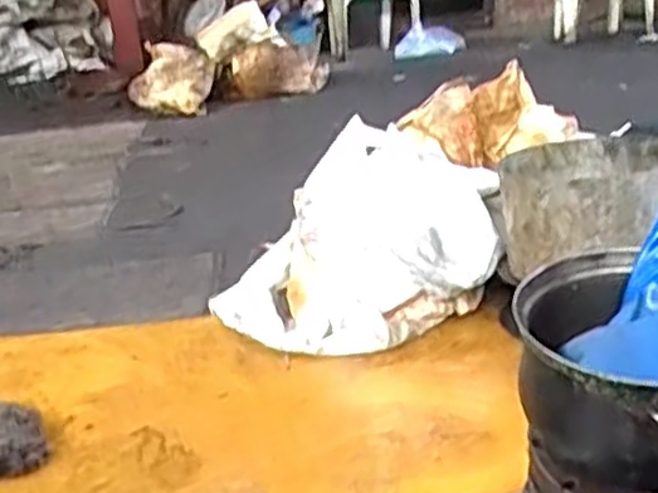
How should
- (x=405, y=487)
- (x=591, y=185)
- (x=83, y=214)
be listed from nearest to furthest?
(x=405, y=487) → (x=591, y=185) → (x=83, y=214)

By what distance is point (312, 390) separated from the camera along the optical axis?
122.1 centimetres

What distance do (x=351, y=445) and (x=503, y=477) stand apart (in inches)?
7.98

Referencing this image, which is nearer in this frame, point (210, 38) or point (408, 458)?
point (408, 458)

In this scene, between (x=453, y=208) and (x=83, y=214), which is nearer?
(x=453, y=208)

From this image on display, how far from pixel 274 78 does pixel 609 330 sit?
2.079 m

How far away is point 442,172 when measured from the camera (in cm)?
138.5

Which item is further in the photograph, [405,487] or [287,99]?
[287,99]

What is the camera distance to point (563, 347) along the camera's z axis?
752 millimetres

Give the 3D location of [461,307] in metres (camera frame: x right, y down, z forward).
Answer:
(0.213, 0.098, 1.360)

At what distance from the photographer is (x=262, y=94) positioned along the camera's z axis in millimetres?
2680

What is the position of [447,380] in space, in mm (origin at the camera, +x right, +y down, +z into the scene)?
(170, 193, 1219)

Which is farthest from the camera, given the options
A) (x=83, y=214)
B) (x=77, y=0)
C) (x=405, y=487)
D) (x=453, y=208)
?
(x=77, y=0)

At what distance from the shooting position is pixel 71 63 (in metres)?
2.710

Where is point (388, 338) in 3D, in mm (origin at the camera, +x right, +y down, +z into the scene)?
(92, 143, 1315)

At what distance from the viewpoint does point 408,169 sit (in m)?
1.390

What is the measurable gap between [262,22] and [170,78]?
50.5 cm

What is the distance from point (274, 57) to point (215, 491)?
1915mm

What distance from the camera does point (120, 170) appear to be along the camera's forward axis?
219.2 centimetres

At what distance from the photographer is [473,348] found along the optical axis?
1.288 metres

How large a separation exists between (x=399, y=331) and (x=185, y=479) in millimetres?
422

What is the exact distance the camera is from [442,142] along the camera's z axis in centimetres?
154.4

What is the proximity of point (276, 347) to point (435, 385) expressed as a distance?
0.277 m
